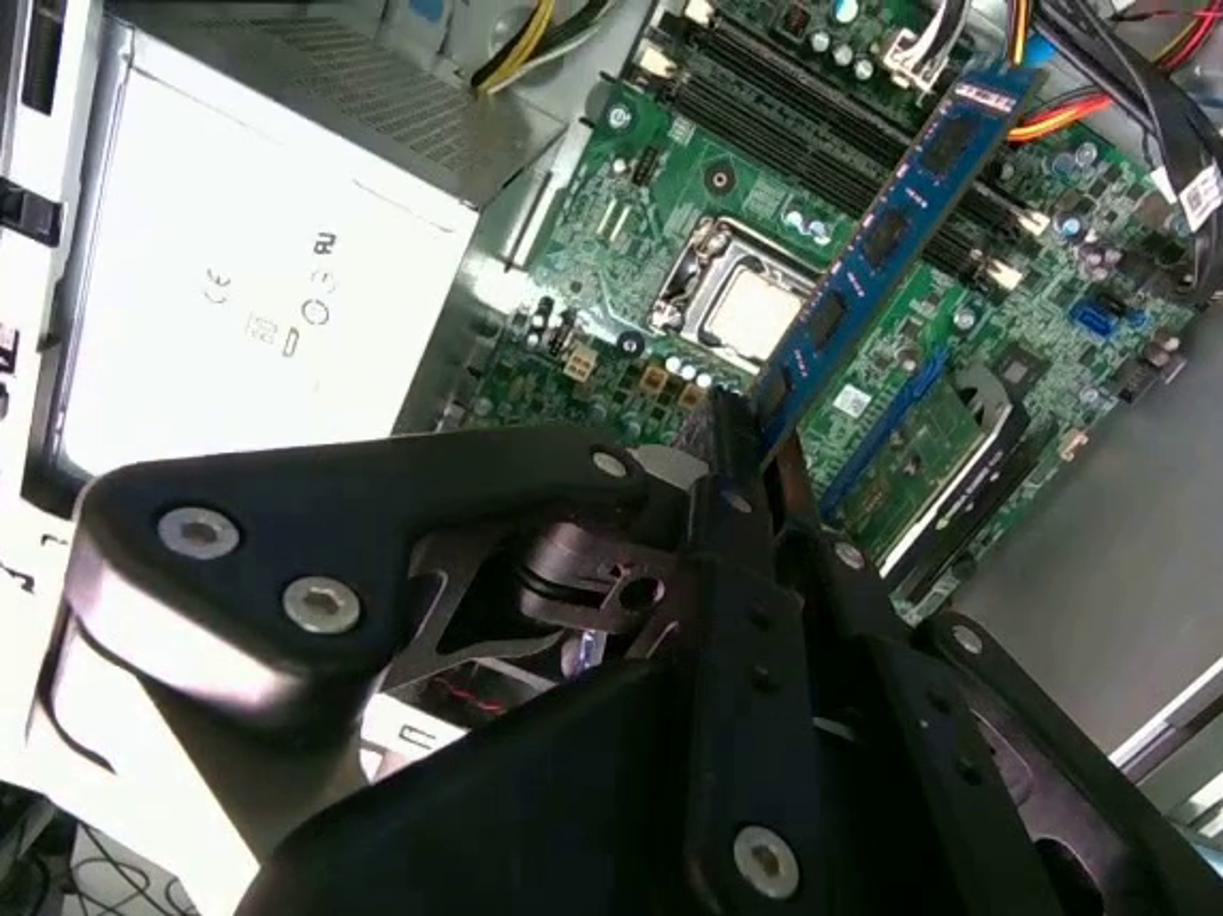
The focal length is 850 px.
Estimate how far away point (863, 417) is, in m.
0.366
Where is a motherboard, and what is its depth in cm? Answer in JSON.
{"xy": [756, 122], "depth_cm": 30.2}
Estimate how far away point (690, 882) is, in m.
0.061
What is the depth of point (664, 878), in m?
0.065
